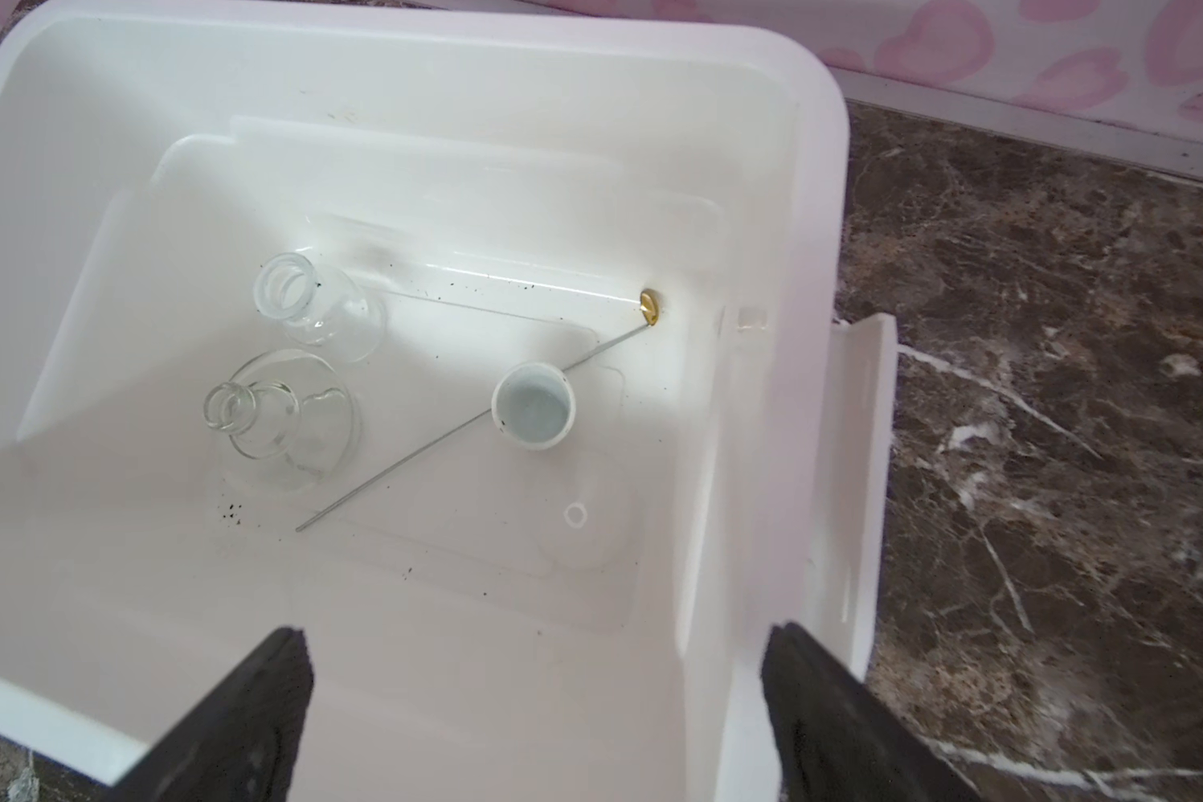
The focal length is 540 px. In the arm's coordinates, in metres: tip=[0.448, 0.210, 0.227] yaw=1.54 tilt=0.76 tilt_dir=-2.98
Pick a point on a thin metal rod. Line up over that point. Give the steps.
Thin metal rod: at (641, 329)
Where the gripper would land: (597, 559)
Offset right in the image ≈ 0.030 m
Offset up in the image ≈ 0.121 m
Image right, in the arm's axes = (cos(yaw), sin(yaw)) = (cos(1.54), sin(1.54)) = (0.031, 1.000)
Image up, in the arm's axes = (-sin(yaw), cos(yaw)) = (-1.000, 0.031)
Move = offset right * image right + offset up * image up = 0.030 * (0.031, 1.000) + 0.121 * (-1.000, 0.031) = (-0.120, 0.034) m
Target = tip + move = (0.448, 0.210) + (-0.120, 0.034) = (0.328, 0.244) m
Distance to move = sqrt((-0.120)^2 + 0.034^2) = 0.125 m
Lined up before moving (within 0.02 m)? 0.125 >= 0.02, so no
